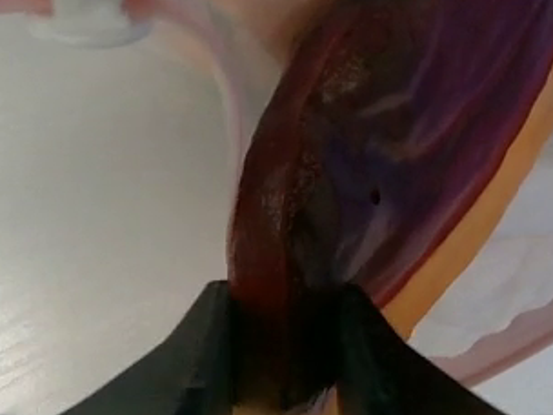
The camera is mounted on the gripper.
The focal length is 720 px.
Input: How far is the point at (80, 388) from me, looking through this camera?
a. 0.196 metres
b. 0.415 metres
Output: a
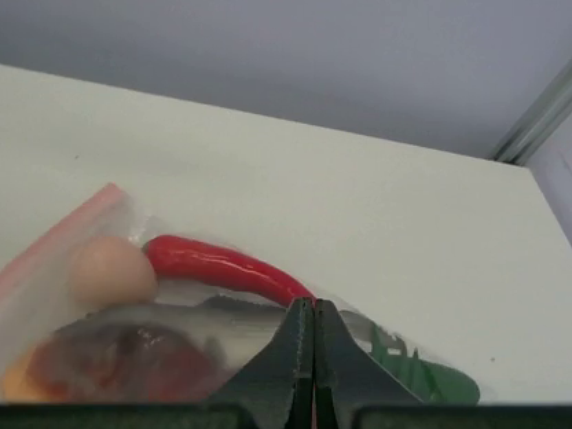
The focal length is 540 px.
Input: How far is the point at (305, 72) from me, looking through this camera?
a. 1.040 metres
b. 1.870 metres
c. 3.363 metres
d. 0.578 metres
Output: d
